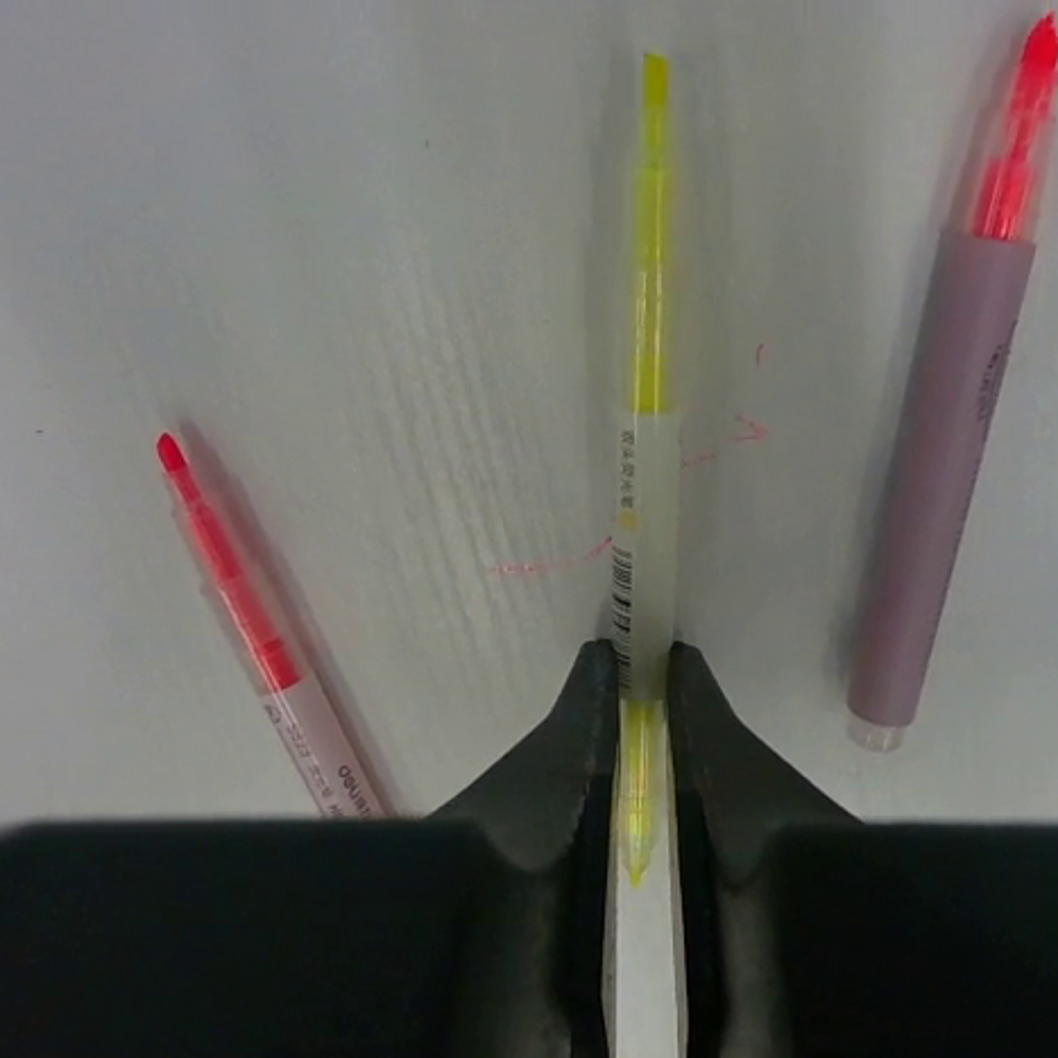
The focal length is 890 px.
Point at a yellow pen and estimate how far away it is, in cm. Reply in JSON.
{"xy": [644, 542], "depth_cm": 13.8}
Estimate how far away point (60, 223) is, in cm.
13.1
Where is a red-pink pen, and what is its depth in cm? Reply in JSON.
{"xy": [297, 707], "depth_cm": 15.8}
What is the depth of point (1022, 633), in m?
0.147
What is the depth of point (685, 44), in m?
0.117
